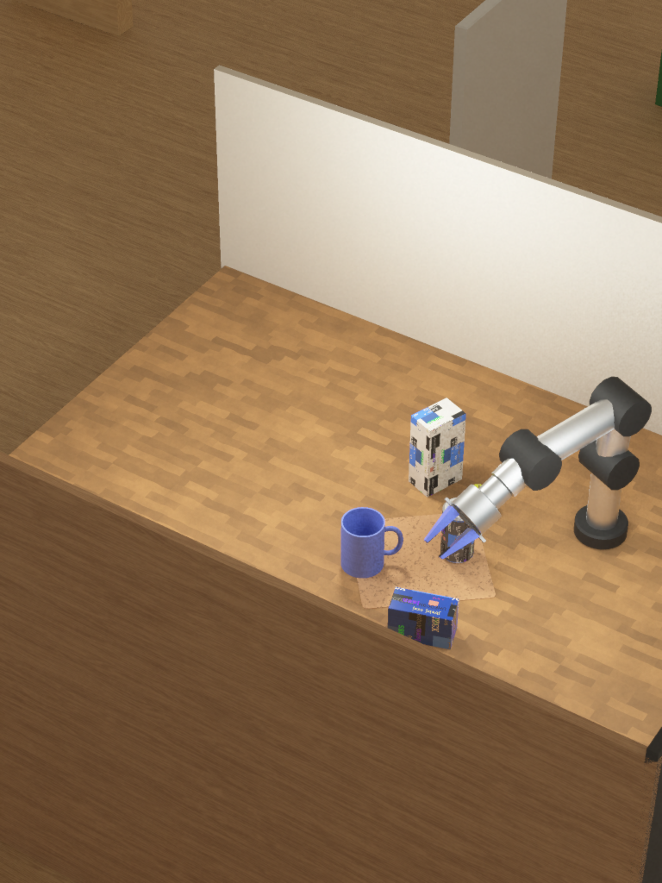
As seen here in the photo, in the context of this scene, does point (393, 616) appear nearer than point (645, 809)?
No

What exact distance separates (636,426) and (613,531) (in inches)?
10.48

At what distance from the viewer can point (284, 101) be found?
176.50 inches

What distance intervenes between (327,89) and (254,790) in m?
3.430

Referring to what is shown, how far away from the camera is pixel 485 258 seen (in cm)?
441.9

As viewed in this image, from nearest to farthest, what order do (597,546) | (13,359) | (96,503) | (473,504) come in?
(96,503) → (473,504) → (597,546) → (13,359)

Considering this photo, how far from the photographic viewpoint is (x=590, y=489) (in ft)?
13.522

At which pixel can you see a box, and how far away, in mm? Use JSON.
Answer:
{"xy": [436, 447], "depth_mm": 4204}

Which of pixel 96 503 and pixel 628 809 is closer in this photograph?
pixel 628 809

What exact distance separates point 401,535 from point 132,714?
0.624 metres

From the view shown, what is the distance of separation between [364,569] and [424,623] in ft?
0.689

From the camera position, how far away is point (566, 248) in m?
4.284

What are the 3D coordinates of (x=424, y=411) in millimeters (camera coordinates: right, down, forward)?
(186, -59, 4207)

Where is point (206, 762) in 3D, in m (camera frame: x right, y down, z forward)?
(-0.228, 0.587, 3.858)

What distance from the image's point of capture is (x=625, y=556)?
415.1cm

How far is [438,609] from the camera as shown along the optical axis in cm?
392.8

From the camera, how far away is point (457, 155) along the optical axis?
430.4cm

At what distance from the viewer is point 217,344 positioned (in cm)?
465.3
